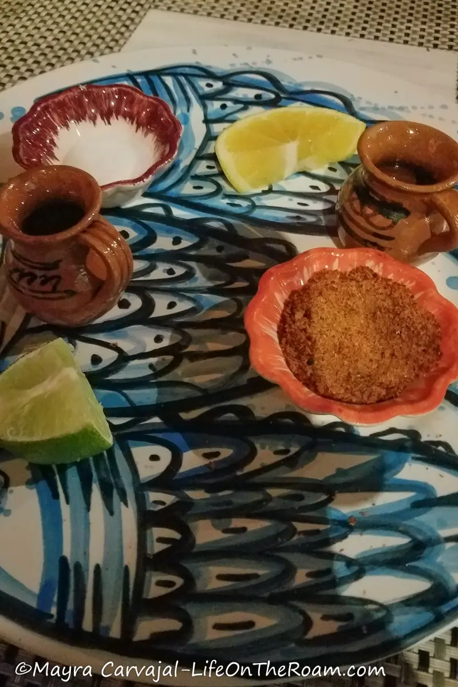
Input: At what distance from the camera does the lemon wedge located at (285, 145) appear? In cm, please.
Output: 35.5
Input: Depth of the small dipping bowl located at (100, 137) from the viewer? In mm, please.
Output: 356
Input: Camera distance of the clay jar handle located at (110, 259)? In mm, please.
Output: 285
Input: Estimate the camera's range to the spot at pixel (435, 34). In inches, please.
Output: 18.2
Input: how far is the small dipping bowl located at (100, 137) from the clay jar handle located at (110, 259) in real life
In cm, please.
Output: 9.4
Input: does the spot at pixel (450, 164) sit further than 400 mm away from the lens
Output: no
